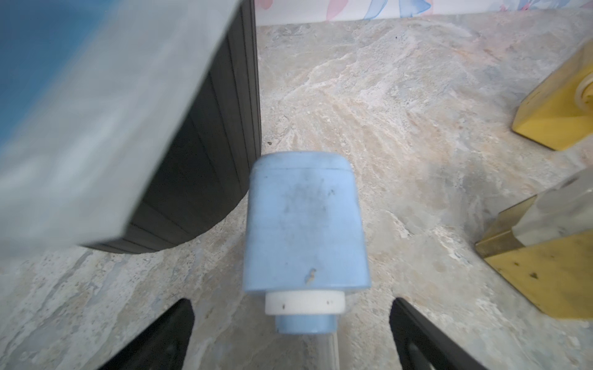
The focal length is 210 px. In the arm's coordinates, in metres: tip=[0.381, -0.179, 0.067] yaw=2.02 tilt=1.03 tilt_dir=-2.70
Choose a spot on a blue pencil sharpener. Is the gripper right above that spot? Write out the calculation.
Blue pencil sharpener: at (304, 224)
Spot straight below the gripper: (292, 305)
Gap right in the picture ≈ 0.005 m
Gap up in the picture ≈ 0.026 m
Picture right, in the arm's axes = (cos(yaw), sin(yaw)) = (cos(2.02), sin(2.02)) = (-0.434, 0.901)
Picture up, in the arm's axes = (-sin(yaw), cos(yaw)) = (-0.901, -0.434)
Move = gap right × picture right + gap up × picture up = 0.005 × (-0.434, 0.901) + 0.026 × (-0.901, -0.434) = (-0.026, -0.007) m
Target = tip + move = (0.381, -0.179) + (-0.026, -0.007) = (0.355, -0.186) m
Length of the move = √((-0.026)² + (-0.007)²) = 0.027 m
Lined up (within 0.02 m)? 0.027 ≥ 0.02, so no
